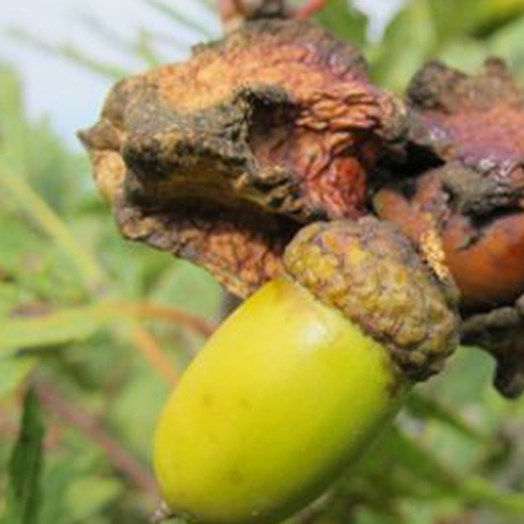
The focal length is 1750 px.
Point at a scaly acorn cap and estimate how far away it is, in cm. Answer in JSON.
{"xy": [379, 290], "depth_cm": 13.1}
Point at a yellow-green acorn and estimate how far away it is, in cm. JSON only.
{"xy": [301, 375], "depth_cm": 13.0}
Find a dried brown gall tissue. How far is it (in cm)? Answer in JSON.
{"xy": [391, 165], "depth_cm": 14.3}
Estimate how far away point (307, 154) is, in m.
0.14
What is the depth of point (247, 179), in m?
0.13
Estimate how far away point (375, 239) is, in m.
0.13
